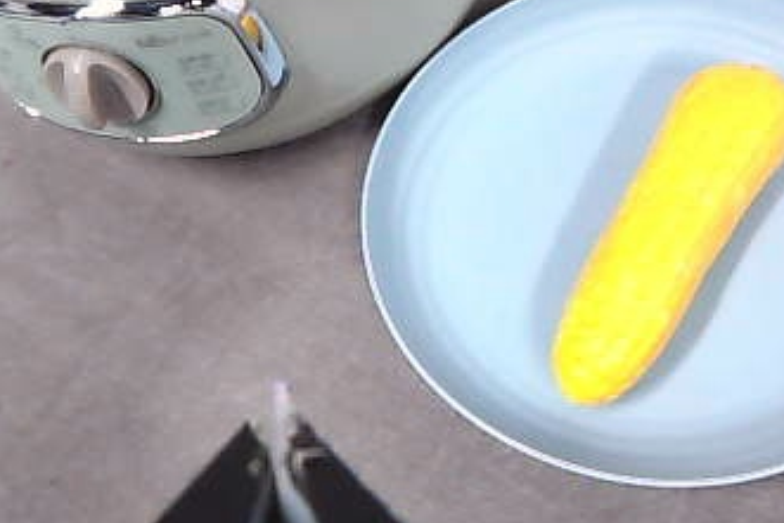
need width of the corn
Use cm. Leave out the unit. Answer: 3.4
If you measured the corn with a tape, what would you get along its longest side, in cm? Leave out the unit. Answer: 13.1
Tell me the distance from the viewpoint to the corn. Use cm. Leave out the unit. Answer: 35.8
